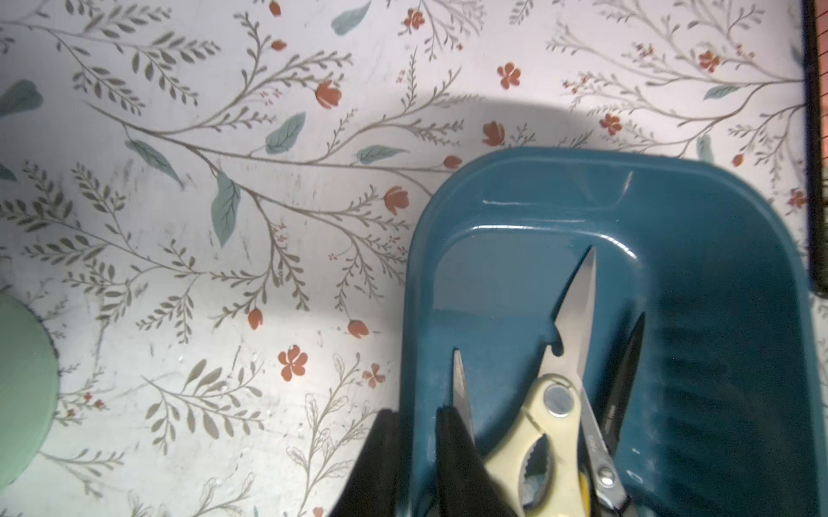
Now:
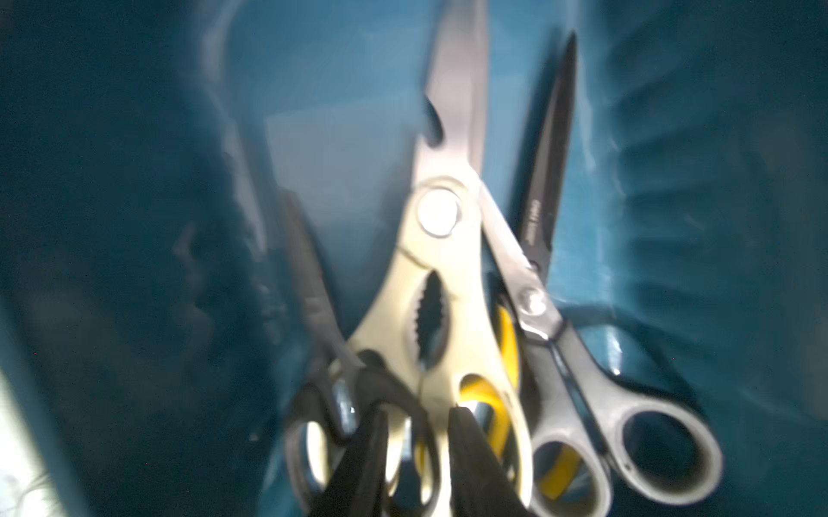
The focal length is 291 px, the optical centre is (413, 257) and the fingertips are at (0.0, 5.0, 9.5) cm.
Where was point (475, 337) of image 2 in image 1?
[570, 493]
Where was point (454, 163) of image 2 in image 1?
[568, 370]
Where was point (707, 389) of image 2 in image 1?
out of view
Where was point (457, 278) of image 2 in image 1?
[563, 446]
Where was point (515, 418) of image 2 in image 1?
out of view
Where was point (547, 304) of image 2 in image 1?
[616, 482]
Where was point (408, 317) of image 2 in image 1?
[523, 463]
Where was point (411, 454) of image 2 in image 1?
out of view
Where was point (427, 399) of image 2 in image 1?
out of view
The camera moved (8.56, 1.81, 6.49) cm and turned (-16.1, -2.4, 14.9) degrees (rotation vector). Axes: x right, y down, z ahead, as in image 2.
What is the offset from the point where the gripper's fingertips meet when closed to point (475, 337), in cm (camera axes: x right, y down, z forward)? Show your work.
In image 1: (570, 493)
Lens distortion: small
With the camera's turn undone = (570, 493) rotated by (16.1, 2.4, -14.9) degrees = (602, 344)
Shift in x = 602 - 475 = 127 px
Pixels from centre = 602 - 413 = 189 px
Depth = (focal length * move right - pixels from centre * move ahead) / shift = (291 * 8.56 - 189 * 6.49) / 127 = (2490.96 - 1226.61) / 127 = 1264.35 / 127 = 10.0 cm
Right of the camera = (x - centre x) * depth / focal length = (475 - 413) * 10.0 / 291 = 2.1 cm
Down from the camera = (y - centre y) * depth / focal length = (337 - 257) * 10.0 / 291 = 2.7 cm
From the fingertips = (right, down, depth) - fingertips = (2.1, 2.7, 10.0) - (0.0, 5.0, 9.5) = (2.1, -2.3, 0.5) cm
If I closed now, would that point be between the fingertips? no
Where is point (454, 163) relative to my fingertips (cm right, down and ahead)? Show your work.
In image 1: (568, 370)
Lens distortion: small
With the camera's turn undone = (568, 370) rotated by (16.1, 2.4, -14.9) degrees = (589, 242)
Shift in x = 589 - 454 = 135 px
Pixels from centre = 589 - 413 = 176 px
Depth = (focal length * move right - pixels from centre * move ahead) / shift = (291 * 8.56 - 176 * 6.49) / 135 = (2490.96 - 1142.24) / 135 = 1348.72 / 135 = 10.0 cm
Right of the camera: about 1.4 cm
Down from the camera: about -3.0 cm
From the fingertips = (right, down, depth) - fingertips = (1.4, -3.0, 10.0) - (0.0, 5.0, 9.5) = (1.4, -8.0, 0.5) cm
If I closed now, would that point be between the fingertips? no
